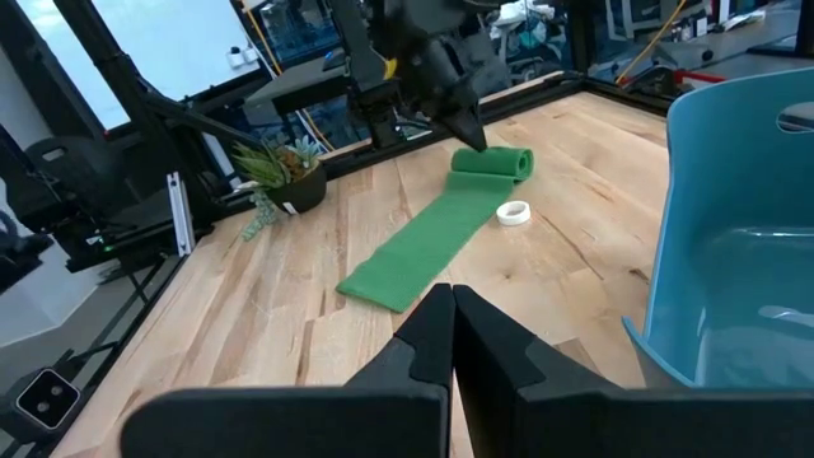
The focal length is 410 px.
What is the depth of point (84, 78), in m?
2.262
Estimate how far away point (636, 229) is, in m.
0.364
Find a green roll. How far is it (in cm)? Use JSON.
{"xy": [388, 280], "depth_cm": 41.7}
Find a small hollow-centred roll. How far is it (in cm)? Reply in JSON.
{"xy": [513, 211], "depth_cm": 45.2}
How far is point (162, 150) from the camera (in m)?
0.687
